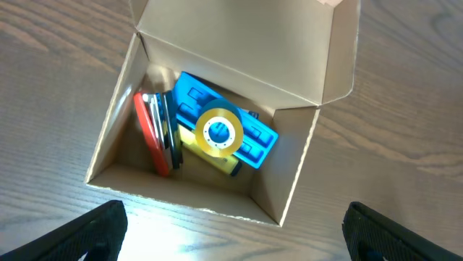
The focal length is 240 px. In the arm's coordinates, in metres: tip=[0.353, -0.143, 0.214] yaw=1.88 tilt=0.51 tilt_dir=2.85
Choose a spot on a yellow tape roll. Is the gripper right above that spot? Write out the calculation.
Yellow tape roll: at (218, 115)
Spot straight below the gripper: (183, 151)
Offset right in the image ≈ 0.035 m
Offset up in the image ≈ 0.043 m
Image right, in the arm's axes = (cos(yaw), sin(yaw)) = (cos(1.88), sin(1.88)) = (-0.304, 0.953)
Image up, in the arm's axes = (-sin(yaw), cos(yaw)) = (-0.953, -0.304)
Move = offset right · image right + offset up · image up = 0.035 · (-0.304, 0.953) + 0.043 · (-0.953, -0.304) = (-0.052, 0.020) m
Goal = tip + move = (0.353, -0.143) + (-0.052, 0.020) = (0.301, -0.123) m
Distance to move = √((-0.052)² + 0.020²) = 0.056 m
Lined up (within 0.02 m)? 0.056 ≥ 0.02, so no
